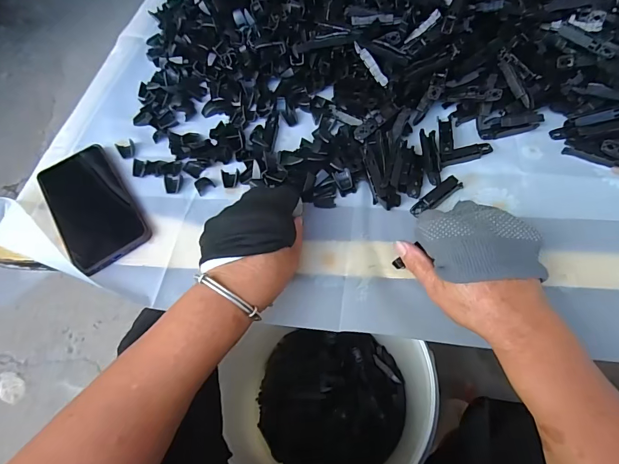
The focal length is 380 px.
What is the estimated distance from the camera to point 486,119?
41.1 cm

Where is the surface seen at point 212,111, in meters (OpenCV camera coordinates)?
(-0.125, -0.159, 0.498)

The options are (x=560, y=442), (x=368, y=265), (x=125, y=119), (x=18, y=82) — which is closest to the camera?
(x=560, y=442)

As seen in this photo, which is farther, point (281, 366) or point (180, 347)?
point (281, 366)

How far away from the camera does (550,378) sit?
257mm

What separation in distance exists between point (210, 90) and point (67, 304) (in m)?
0.66

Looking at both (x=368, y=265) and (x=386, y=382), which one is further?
(x=386, y=382)

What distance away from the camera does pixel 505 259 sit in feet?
0.96

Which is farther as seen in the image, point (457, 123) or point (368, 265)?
point (457, 123)

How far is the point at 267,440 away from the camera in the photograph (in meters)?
0.65

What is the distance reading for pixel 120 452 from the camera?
26.2 centimetres

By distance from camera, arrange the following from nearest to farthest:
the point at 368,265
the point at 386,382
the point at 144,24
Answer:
the point at 368,265, the point at 144,24, the point at 386,382

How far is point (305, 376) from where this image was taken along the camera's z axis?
0.69m

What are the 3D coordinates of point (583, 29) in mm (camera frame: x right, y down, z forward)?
(299, -221, 373)

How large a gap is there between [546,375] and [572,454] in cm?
5.2

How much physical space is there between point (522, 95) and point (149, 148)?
44.5cm

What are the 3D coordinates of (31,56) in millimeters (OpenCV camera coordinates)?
(-955, -610, 1352)

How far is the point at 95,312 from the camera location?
2.939ft

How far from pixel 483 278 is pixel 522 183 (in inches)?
5.98

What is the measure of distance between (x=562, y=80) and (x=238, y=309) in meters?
0.42

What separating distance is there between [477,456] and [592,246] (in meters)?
0.26

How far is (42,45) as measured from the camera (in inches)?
54.00

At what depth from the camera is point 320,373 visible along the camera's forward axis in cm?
68.5
